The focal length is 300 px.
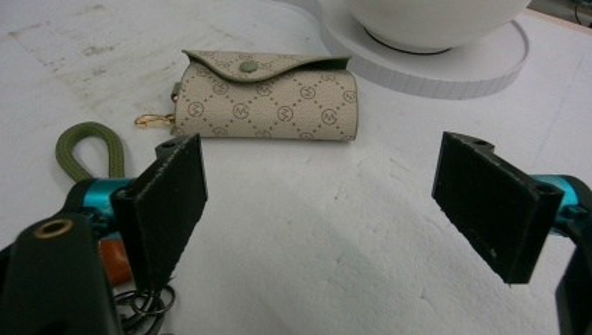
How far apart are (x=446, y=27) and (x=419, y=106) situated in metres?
0.05

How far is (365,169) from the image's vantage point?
169 mm

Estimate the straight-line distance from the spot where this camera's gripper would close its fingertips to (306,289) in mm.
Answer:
47

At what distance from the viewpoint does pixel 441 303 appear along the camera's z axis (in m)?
0.12

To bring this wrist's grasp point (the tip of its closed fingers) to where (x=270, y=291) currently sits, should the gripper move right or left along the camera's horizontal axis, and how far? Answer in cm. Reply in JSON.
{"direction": "left", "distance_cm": 1.9}

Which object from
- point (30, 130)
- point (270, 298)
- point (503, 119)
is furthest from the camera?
point (503, 119)

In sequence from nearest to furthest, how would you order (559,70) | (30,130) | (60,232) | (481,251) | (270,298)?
(60,232), (481,251), (270,298), (30,130), (559,70)

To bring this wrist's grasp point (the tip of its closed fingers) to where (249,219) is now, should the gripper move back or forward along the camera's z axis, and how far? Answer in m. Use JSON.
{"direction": "forward", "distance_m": 0.034}

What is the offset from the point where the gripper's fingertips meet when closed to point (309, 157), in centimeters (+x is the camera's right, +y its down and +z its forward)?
(-0.1, -1.2, 6.1)

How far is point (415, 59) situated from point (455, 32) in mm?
32

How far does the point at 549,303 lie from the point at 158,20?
0.32 meters

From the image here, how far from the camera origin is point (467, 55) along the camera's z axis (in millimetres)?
225

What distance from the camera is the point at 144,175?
3.11 inches

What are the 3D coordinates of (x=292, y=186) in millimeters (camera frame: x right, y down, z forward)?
(-2, 10, 160)

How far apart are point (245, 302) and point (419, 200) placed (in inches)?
3.90

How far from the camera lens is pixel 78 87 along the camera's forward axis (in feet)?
0.67

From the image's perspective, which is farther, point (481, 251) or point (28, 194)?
point (28, 194)

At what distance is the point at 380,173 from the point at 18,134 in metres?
0.21

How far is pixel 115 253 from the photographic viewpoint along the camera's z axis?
4.39 inches

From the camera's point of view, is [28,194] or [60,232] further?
[28,194]

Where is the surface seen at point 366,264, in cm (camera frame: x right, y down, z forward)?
(3.2, 4.3, 13.5)

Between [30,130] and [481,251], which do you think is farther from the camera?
[30,130]

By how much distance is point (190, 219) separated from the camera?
94 millimetres

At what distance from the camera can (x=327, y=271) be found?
132mm

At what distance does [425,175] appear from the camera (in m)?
0.17

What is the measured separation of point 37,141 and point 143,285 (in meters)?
0.15

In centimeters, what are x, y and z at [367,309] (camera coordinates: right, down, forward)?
(2.9, 5.8, 12.3)
